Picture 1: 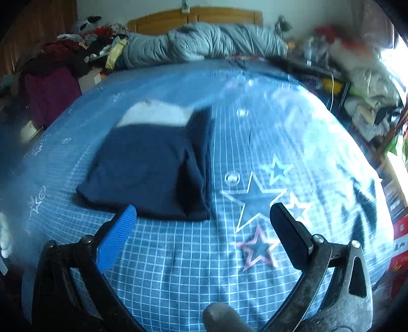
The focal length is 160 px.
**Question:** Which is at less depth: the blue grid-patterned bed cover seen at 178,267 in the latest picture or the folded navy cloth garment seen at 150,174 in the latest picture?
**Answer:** The blue grid-patterned bed cover.

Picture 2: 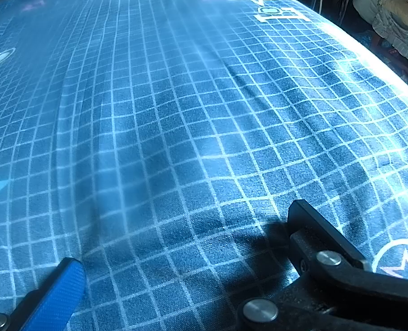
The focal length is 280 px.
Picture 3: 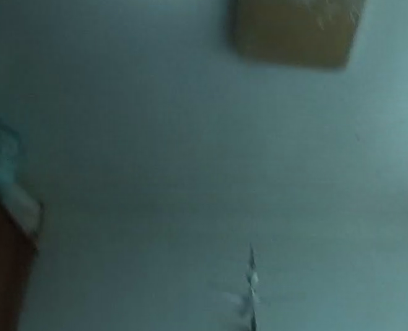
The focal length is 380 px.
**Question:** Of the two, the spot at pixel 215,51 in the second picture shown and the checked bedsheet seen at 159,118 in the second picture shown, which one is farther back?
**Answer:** The spot at pixel 215,51 in the second picture shown.

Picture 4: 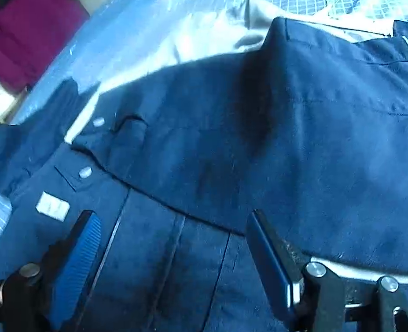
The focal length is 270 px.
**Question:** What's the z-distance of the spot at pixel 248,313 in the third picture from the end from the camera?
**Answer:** Approximately 2.4 in.

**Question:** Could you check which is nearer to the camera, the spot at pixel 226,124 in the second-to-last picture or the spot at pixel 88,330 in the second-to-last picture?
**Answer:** The spot at pixel 226,124 in the second-to-last picture.

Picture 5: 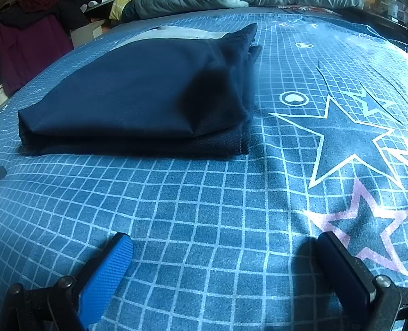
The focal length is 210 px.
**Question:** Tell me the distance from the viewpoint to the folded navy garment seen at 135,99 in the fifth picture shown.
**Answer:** Approximately 7.4 in.

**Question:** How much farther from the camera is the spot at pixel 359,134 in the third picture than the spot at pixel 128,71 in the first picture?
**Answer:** 27.7 in.

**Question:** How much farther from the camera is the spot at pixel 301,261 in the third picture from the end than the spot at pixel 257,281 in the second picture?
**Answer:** 87.1 in.

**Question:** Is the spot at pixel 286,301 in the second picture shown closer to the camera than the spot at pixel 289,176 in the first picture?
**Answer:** Yep.

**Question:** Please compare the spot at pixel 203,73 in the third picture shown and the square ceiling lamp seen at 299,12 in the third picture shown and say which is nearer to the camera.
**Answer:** The square ceiling lamp seen at 299,12 in the third picture shown.

